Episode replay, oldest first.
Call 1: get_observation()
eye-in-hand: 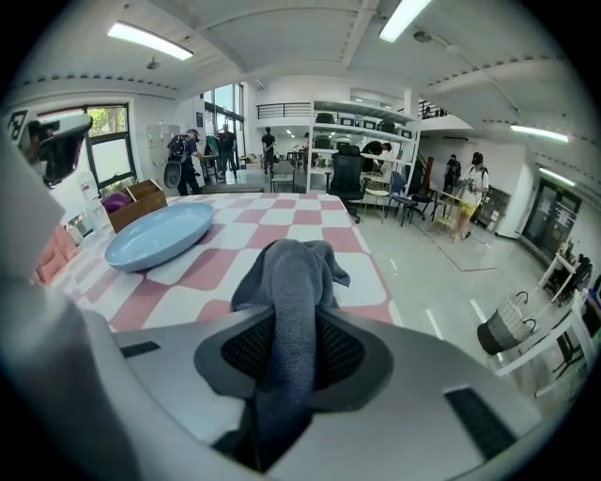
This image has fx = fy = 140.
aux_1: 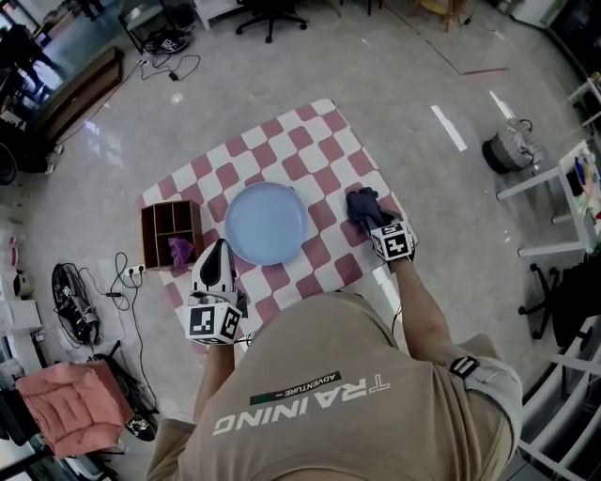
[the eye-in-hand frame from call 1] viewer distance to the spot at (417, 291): 1.08 m
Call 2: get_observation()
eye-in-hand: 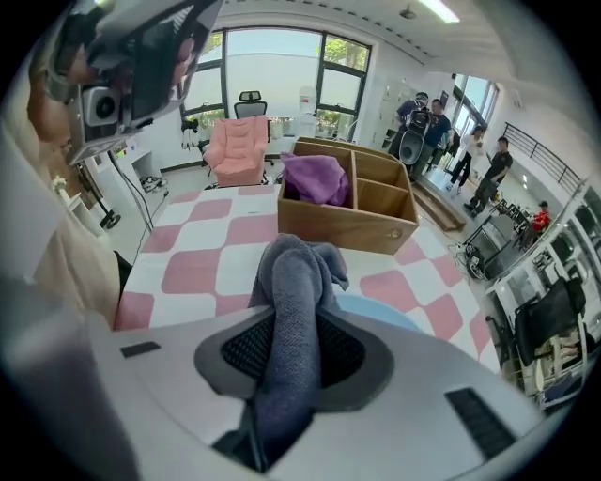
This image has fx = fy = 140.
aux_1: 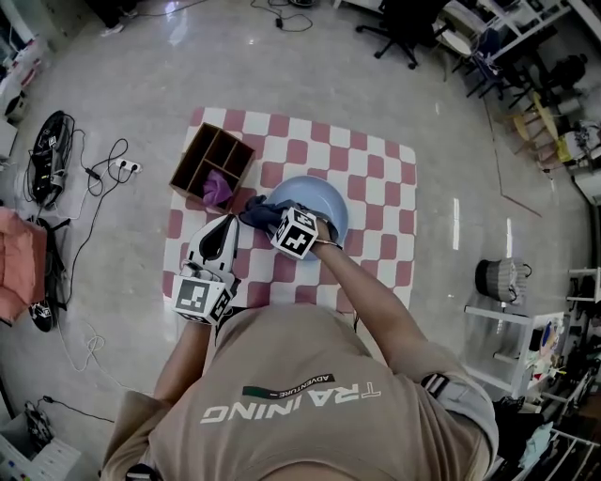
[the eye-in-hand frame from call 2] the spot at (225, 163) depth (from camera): 1.29 m
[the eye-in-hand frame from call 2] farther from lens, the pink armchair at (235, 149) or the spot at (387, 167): the pink armchair at (235, 149)
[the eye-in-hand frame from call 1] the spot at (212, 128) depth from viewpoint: 3.75 m
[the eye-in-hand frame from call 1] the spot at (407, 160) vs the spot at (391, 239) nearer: the spot at (391, 239)
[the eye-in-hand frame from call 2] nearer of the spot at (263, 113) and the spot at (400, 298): the spot at (400, 298)
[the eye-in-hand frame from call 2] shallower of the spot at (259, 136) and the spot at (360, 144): the spot at (259, 136)
